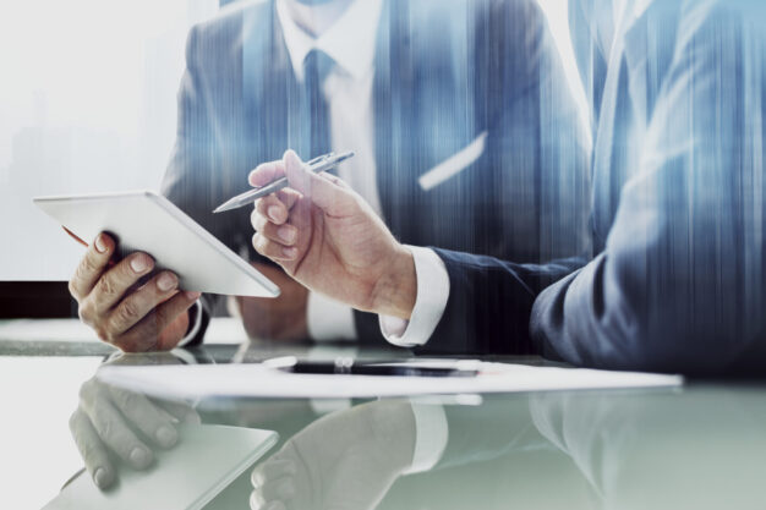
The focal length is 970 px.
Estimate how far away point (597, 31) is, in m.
0.982
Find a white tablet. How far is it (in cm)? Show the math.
Location: (160, 240)
Edge pixels: (36, 198), (278, 291)
Apparent size = √((278 - 36)² + (291 - 198)²) = 259 px
Real size ≈ 21.0 cm
Distance = focal length · real size / apparent size = 970 · 21.0 / 259 = 78.6 cm
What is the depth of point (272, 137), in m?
1.045
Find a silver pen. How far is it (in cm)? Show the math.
Location: (283, 181)
Edge pixels: (213, 212), (351, 152)
Apparent size = √((351 - 213)² + (212 - 152)²) = 150 px
Real size ≈ 14.2 cm
Distance = focal length · real size / apparent size = 970 · 14.2 / 150 = 91.8 cm
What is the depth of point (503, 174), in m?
0.995
